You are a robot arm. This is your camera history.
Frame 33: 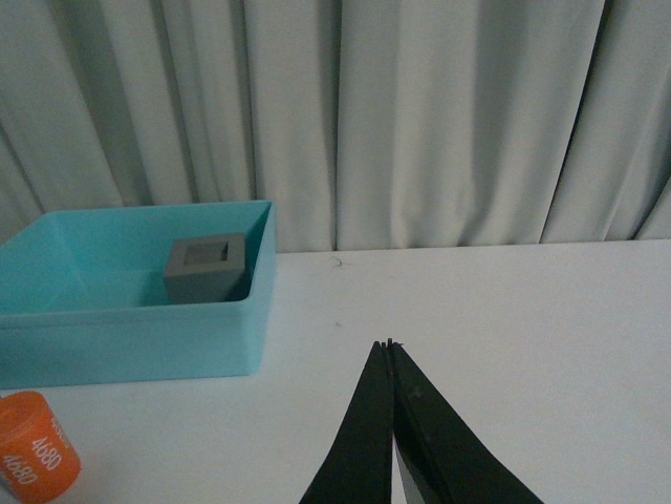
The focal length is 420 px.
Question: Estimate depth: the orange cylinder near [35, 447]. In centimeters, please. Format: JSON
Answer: {"value_cm": 30.7}

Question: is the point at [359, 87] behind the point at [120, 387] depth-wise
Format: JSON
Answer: {"value": true}

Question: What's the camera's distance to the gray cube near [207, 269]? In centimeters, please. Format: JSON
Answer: {"value_cm": 46.6}

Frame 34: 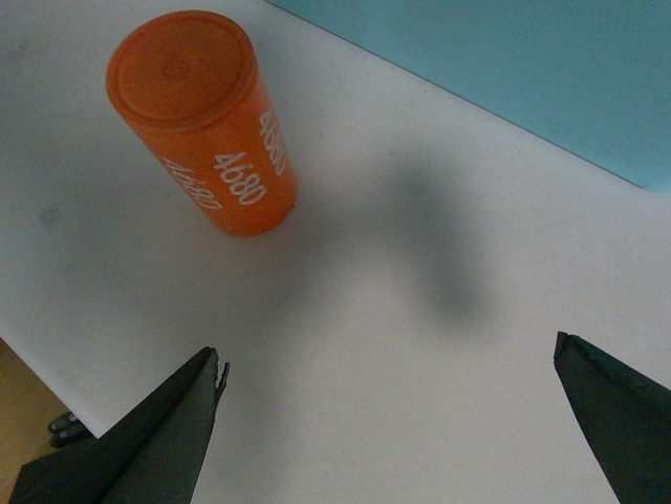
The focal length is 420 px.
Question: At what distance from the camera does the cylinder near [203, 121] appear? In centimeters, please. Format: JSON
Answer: {"value_cm": 11.9}

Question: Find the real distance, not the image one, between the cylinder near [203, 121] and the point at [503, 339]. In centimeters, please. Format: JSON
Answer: {"value_cm": 13.8}

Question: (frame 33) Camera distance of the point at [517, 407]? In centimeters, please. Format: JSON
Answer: {"value_cm": 40.0}

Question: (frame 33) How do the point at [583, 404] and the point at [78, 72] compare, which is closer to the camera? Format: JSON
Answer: {"value": "point at [583, 404]"}

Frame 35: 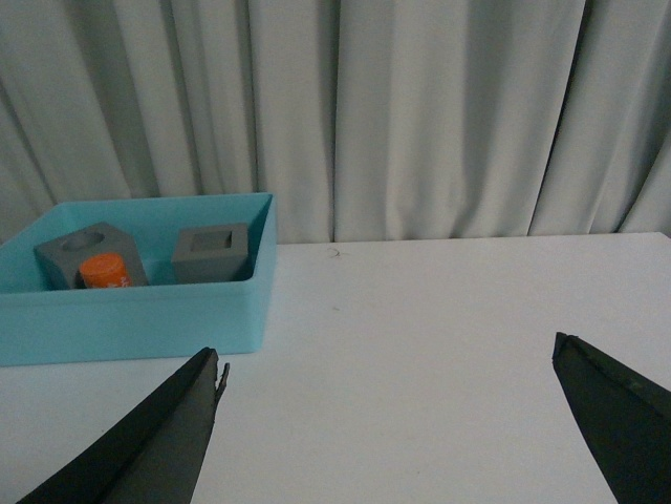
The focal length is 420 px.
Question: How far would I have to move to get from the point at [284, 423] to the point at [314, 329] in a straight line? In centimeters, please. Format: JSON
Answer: {"value_cm": 13.7}

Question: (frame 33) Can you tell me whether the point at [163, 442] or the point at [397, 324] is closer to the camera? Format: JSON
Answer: {"value": "point at [163, 442]"}

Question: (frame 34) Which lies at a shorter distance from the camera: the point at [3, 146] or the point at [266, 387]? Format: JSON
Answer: {"value": "point at [266, 387]"}

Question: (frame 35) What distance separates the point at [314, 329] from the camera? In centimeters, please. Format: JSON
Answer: {"value_cm": 50.9}

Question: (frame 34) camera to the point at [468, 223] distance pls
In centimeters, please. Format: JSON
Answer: {"value_cm": 18.8}

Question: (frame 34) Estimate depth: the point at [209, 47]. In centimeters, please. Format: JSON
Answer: {"value_cm": 12.7}

